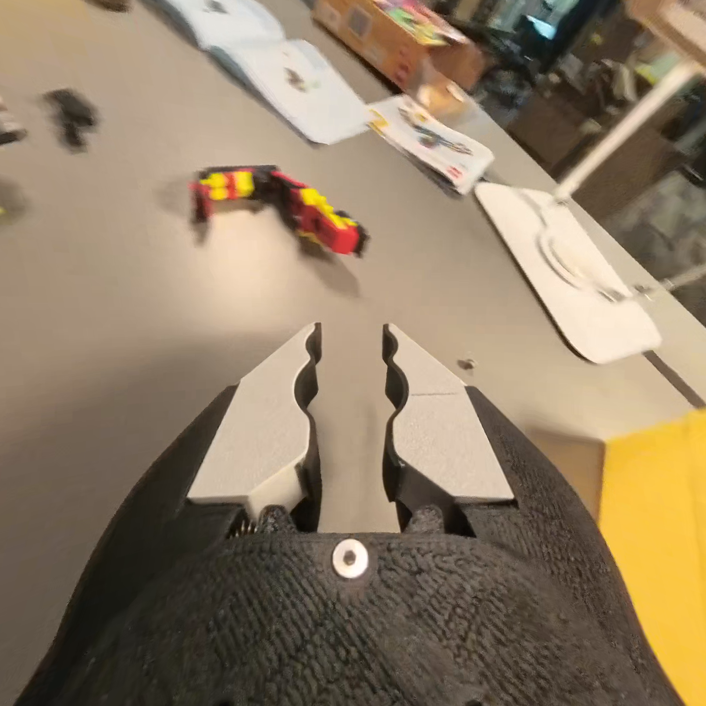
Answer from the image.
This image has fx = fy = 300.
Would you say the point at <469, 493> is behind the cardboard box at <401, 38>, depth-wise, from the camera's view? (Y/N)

N

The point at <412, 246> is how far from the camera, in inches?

9.7 inches

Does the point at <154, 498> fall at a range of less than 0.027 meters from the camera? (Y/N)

N

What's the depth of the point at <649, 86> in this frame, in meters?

2.550 meters

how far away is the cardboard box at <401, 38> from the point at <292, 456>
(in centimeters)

46.4 centimeters

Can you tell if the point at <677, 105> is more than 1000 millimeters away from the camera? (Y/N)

Y

